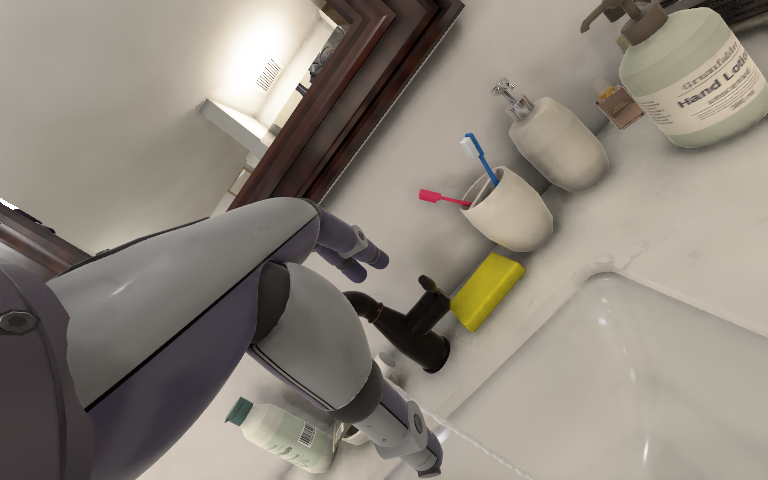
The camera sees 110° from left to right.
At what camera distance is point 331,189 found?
42.3 cm

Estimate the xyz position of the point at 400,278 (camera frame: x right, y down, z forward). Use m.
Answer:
(0.029, 0.067, 0.467)

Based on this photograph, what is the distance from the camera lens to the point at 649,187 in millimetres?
287

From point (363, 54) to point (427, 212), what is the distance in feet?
0.78

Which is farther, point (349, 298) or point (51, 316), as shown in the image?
point (349, 298)

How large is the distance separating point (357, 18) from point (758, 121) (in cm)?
42.1

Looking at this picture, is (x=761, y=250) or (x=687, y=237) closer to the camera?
(x=761, y=250)

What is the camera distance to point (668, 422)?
25.9 centimetres

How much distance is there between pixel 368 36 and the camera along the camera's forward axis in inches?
13.75

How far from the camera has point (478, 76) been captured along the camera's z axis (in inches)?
15.43

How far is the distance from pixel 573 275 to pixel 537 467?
23.1 cm

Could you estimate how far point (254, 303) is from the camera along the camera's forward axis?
0.07 metres

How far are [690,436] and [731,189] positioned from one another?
0.721 ft

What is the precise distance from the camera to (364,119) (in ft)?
1.20

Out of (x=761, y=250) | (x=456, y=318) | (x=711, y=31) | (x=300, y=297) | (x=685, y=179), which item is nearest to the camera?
(x=300, y=297)

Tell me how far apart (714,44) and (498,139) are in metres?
0.22

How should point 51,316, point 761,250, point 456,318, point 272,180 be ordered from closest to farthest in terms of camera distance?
point 51,316 → point 761,250 → point 272,180 → point 456,318

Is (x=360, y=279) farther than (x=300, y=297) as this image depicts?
Yes

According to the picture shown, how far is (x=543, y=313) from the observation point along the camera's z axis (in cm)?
31.0

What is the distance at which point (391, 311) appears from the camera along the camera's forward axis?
0.38 m

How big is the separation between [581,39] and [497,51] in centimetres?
12.2

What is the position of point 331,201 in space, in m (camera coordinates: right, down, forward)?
(-0.083, -0.061, 0.427)

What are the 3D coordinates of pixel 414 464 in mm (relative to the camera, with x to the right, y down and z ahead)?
(14, 101, 121)
